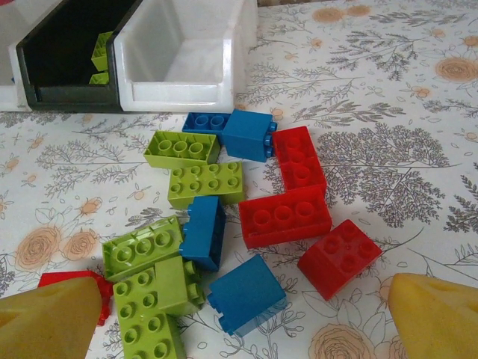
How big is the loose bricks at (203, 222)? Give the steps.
Physical span ~ 5.1 cm
Endpoints: (198, 264), (208, 195)
Span in pixels = sqrt((208 - 198)**2 + (264 - 195)**2) = 70 px
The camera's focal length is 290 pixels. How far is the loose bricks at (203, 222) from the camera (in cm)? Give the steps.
Depth = focal length * physical span / span in pixels = 290 * 5.1 / 70 = 21.1 cm
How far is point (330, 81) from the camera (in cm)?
32.2
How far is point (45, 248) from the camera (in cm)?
25.6
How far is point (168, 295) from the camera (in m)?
0.185
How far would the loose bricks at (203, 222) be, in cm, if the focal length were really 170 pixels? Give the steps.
Depth = focal length * physical span / span in pixels = 170 * 5.1 / 70 = 12.4 cm
